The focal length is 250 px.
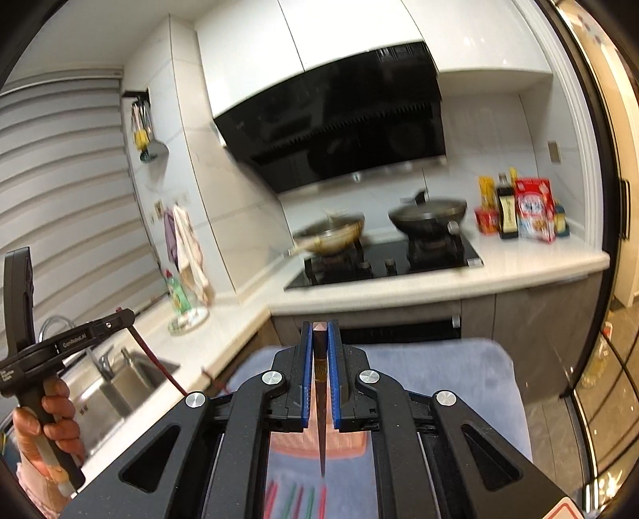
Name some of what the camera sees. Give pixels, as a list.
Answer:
- brown chopstick (320,418)

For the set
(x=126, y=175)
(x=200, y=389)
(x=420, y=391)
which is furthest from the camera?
(x=126, y=175)

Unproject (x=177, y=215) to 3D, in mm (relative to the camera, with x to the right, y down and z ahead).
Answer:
(-590, -217, 876)

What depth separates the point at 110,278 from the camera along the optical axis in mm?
813

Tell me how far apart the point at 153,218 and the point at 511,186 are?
1.56 m

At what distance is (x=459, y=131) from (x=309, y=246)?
912mm

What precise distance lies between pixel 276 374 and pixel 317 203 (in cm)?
129.4

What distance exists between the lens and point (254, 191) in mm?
1156

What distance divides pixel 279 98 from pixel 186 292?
96.0 centimetres

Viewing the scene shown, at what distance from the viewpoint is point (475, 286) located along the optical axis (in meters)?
0.63

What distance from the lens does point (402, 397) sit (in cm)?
6.2

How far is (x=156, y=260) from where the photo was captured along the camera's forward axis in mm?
1063

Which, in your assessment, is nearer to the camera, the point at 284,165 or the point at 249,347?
the point at 249,347

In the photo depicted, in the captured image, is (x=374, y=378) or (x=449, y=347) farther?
(x=449, y=347)

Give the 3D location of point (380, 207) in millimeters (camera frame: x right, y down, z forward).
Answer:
(304, -311, 1211)

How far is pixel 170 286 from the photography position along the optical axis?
3.351 feet

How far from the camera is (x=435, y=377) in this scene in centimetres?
45.1

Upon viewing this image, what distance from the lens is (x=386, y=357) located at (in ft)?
1.83
